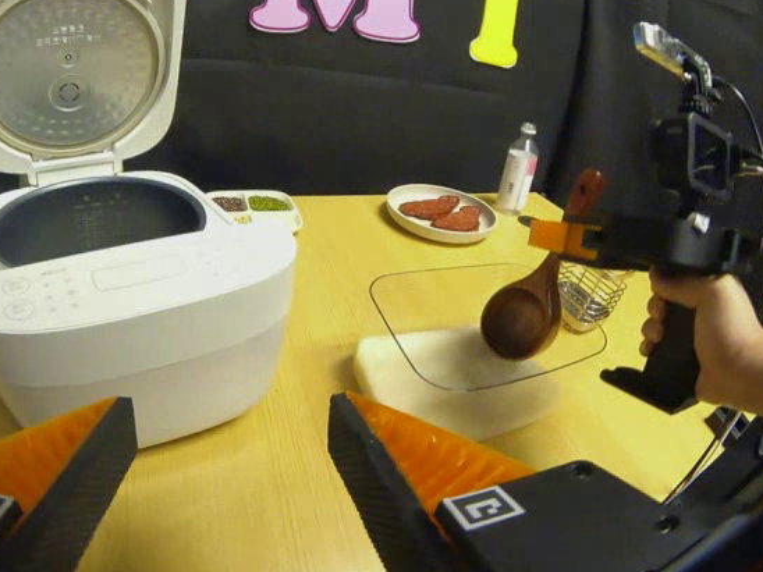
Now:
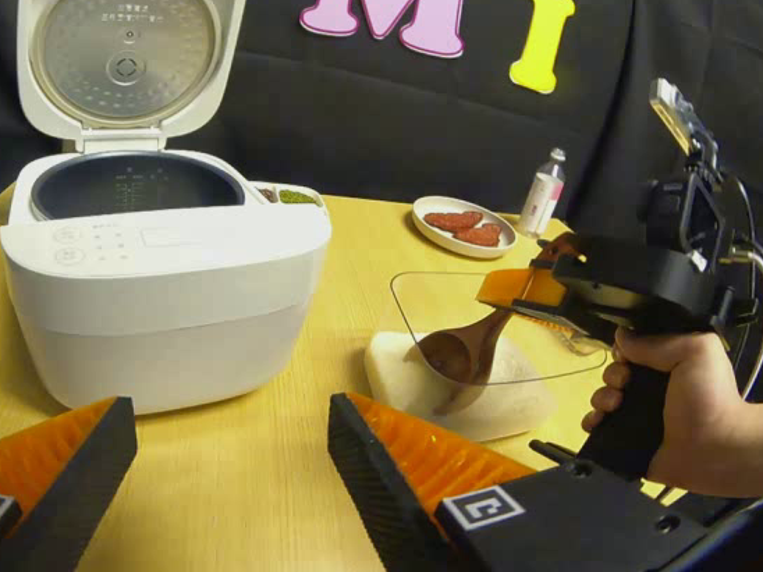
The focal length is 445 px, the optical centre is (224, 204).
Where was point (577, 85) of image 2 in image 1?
[538, 56]
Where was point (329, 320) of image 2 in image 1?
[312, 330]
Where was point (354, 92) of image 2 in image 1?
[313, 87]
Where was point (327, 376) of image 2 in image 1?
[318, 385]
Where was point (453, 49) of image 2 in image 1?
[409, 33]
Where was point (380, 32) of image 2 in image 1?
[333, 24]
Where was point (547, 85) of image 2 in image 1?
[509, 59]
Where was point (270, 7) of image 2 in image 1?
[218, 10]
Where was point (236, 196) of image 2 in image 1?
[197, 217]
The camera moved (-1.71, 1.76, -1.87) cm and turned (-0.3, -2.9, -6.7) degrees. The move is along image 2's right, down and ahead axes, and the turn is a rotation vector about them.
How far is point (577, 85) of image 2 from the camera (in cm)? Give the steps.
Match in image 1: (538, 56)
Lens distortion: too large to triangulate
Depth by eye ≈ 81.5 cm
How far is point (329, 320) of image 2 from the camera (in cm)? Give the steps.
Match in image 1: (312, 330)
Lens distortion: too large to triangulate
Depth by eye ≈ 49.5 cm
